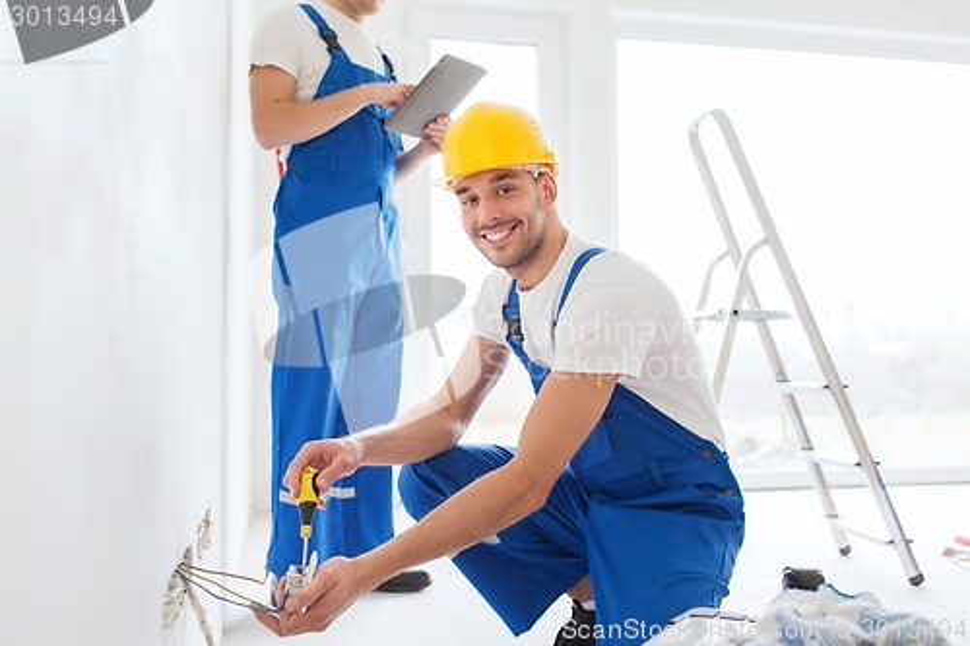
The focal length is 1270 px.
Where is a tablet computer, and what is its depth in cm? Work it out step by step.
Position in the image: (435, 96)
Edges: (394, 130), (472, 63)
Size in pixels = √((472 - 394)² + (130 - 63)²) = 103 px
True size ≈ 25.1 cm
Depth = focal length · true size / size in pixels = 1270 · 25.1 / 103 = 309.5 cm
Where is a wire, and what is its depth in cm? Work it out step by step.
Position in the image: (222, 598)
Edges: (177, 569), (276, 612)
Size in pixels = √((276 - 177)² + (612 - 569)²) = 108 px
True size ≈ 18.1 cm
Depth = focal length · true size / size in pixels = 1270 · 18.1 / 108 = 212.8 cm
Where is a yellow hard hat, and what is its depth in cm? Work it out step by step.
Position in the image: (493, 142)
Edges: (441, 150), (544, 136)
Size in pixels = √((544 - 441)² + (150 - 136)²) = 104 px
True size ≈ 21.8 cm
Depth = focal length · true size / size in pixels = 1270 · 21.8 / 104 = 266.2 cm
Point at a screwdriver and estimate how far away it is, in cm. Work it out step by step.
Position in the image: (307, 507)
Edges: (303, 569), (309, 466)
Size in pixels = √((309 - 303)² + (569 - 466)²) = 103 px
True size ≈ 19.3 cm
Depth = focal length · true size / size in pixels = 1270 · 19.3 / 103 = 238.0 cm
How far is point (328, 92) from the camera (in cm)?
306.1
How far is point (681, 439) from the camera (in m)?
2.70
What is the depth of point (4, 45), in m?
1.58
